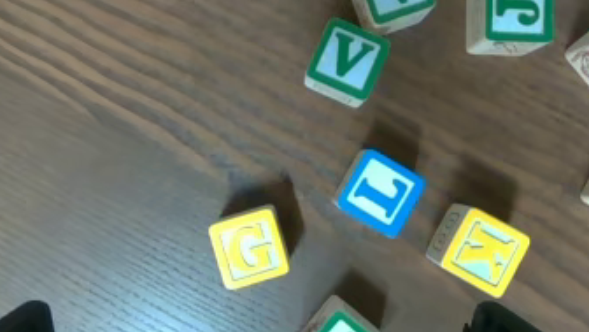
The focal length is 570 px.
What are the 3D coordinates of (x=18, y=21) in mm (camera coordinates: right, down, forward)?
(-146, -76, 287)

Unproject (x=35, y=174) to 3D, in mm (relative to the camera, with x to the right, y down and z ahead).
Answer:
(-134, 5, 286)

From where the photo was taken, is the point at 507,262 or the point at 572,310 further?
the point at 572,310

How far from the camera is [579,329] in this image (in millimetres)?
289

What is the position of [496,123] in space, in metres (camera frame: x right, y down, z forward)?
(0.100, -0.021, 0.289)

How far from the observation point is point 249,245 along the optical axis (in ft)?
0.843

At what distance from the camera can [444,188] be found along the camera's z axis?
0.946 feet

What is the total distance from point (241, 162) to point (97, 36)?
10.0 centimetres

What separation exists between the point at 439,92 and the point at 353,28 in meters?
0.060

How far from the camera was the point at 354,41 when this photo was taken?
0.257 meters

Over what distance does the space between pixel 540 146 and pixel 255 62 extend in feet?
0.484

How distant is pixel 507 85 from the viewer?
0.289 metres

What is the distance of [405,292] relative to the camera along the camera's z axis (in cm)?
28.8

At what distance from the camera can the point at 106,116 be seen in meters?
0.287

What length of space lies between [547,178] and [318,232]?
0.380ft

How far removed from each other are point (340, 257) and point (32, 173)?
0.164 metres

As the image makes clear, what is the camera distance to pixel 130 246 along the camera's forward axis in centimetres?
28.7

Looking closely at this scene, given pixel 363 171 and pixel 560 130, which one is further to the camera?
pixel 560 130

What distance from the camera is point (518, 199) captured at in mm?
289

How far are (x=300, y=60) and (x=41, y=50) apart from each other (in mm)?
136
